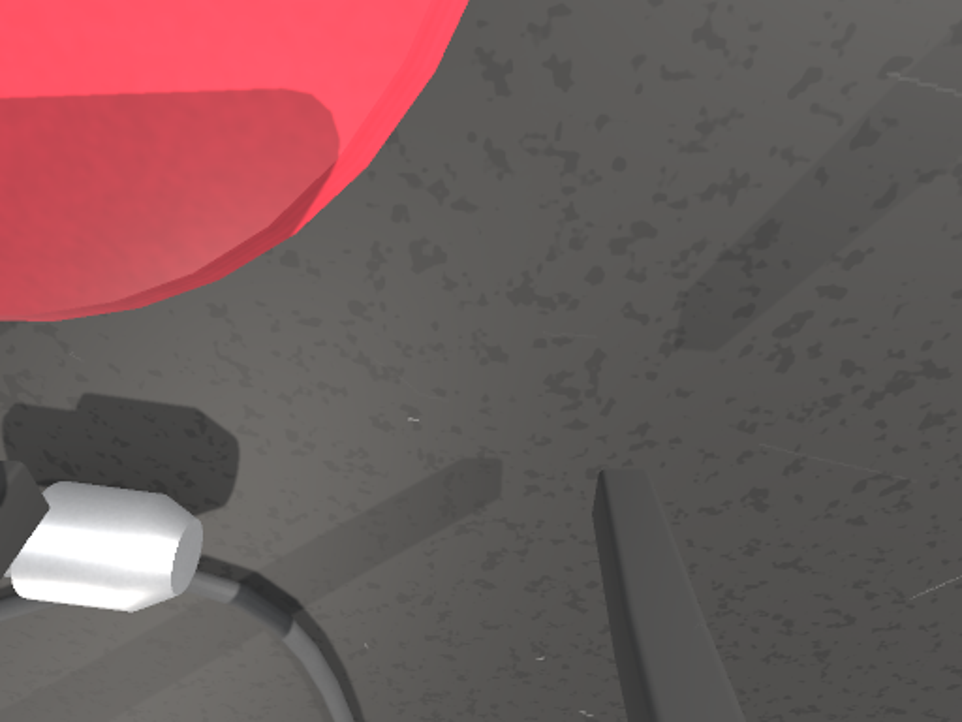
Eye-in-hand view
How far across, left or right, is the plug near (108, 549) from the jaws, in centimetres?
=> left 3.9 cm
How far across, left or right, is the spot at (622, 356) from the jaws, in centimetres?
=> right 4.5 cm
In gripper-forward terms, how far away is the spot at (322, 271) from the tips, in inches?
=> 0.7 in
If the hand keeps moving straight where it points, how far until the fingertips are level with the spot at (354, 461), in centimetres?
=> 1.9 cm
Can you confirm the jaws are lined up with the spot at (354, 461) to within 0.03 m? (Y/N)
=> Y
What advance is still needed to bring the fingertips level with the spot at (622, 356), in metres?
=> 0.017 m
